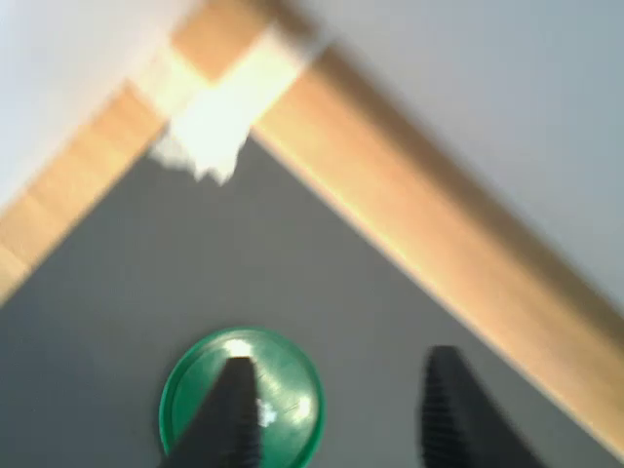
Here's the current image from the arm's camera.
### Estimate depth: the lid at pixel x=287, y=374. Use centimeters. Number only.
32.0

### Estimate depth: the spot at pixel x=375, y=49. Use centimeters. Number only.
31.2

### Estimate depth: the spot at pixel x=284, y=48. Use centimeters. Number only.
34.2

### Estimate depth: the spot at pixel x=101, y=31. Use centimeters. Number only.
27.0

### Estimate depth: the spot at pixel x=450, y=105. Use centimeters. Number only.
30.5

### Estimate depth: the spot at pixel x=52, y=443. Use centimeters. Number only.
29.6

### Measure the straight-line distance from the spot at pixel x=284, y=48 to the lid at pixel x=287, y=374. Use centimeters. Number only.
18.4

